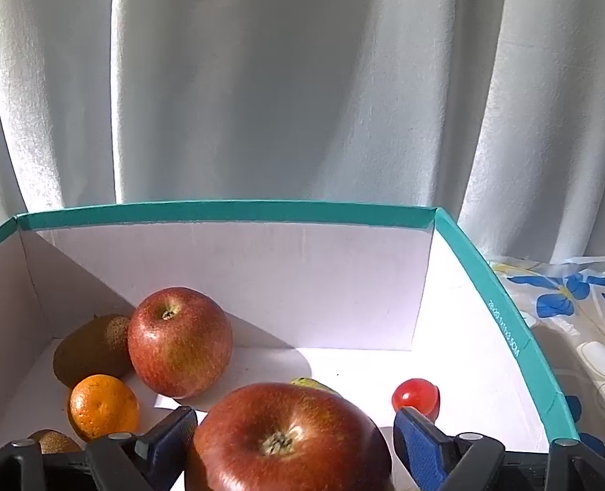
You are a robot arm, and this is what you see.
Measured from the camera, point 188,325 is 23.5 centimeters away.
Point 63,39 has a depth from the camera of 33.8 centimeters.
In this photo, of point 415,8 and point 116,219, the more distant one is point 415,8.
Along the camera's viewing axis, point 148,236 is 26.6 centimeters out.
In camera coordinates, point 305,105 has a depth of 38.6 centimeters.
